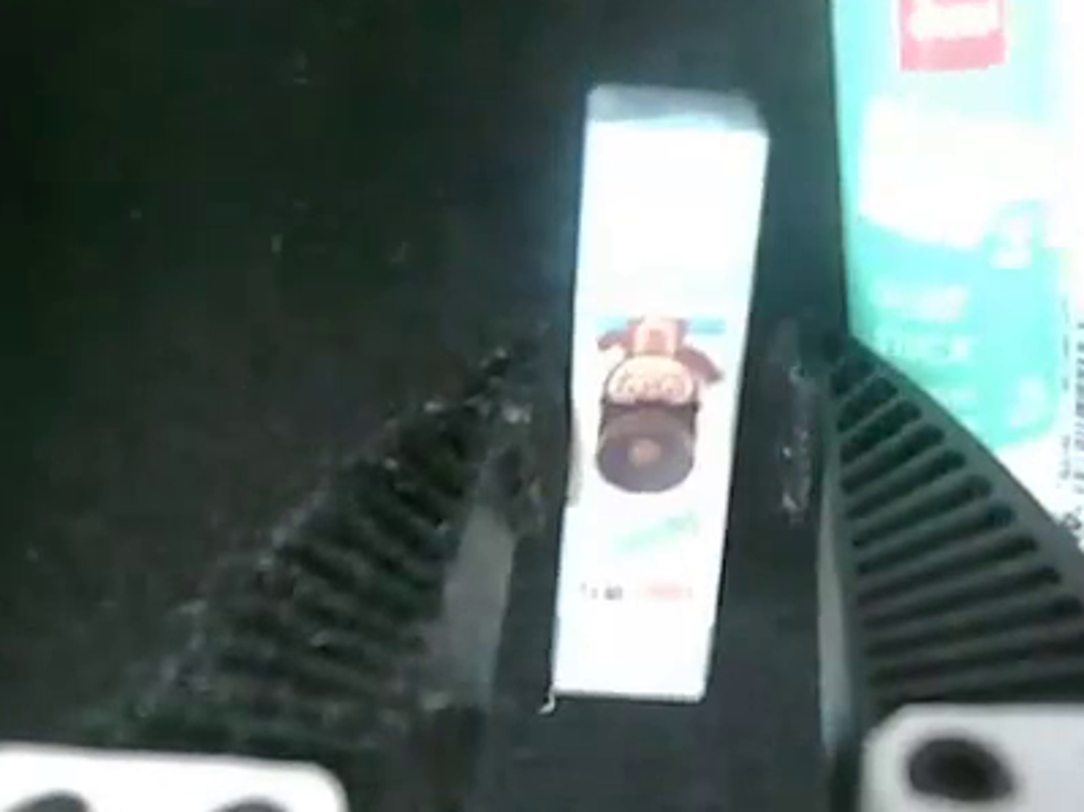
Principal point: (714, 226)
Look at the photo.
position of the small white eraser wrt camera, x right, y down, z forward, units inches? (-0.2, 0.0, 4.4)
